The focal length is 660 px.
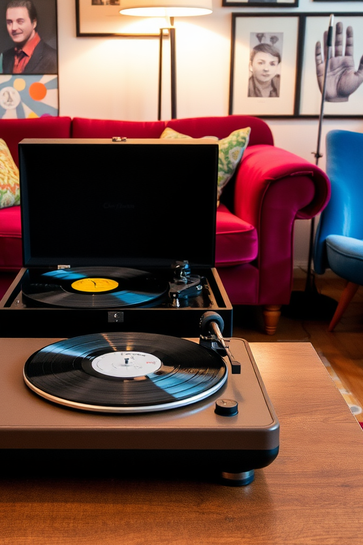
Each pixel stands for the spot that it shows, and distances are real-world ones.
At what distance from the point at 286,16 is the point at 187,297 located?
7.89ft

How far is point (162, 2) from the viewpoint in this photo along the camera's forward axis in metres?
2.69

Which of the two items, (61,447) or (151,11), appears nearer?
(61,447)

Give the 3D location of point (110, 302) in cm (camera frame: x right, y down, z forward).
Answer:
(-14, 6, 126)

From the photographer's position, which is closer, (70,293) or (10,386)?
(10,386)

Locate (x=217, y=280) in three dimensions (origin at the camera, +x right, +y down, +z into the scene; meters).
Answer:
(0.07, 0.01, 1.41)

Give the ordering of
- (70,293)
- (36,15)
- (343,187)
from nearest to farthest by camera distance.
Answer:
(70,293) → (343,187) → (36,15)

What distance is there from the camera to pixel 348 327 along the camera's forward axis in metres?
2.90

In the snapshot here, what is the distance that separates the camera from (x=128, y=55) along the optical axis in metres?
3.27

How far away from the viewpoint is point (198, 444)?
833mm

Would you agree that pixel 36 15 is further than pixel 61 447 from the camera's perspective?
Yes

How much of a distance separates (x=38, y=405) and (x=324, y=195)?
1.93 metres

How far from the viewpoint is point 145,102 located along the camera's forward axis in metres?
3.32

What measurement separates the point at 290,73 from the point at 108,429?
9.41ft

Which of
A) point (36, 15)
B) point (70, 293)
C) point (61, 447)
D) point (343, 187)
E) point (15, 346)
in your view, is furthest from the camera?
point (36, 15)

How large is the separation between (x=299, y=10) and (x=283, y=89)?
0.39m

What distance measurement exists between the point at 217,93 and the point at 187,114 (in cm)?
19

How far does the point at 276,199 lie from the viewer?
8.51 ft

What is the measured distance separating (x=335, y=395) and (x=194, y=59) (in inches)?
98.1

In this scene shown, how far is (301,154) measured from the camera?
3487mm

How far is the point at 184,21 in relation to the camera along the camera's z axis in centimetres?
325

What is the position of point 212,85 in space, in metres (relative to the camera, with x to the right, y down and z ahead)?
(0.16, -0.95, 3.34)

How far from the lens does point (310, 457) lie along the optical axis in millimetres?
979
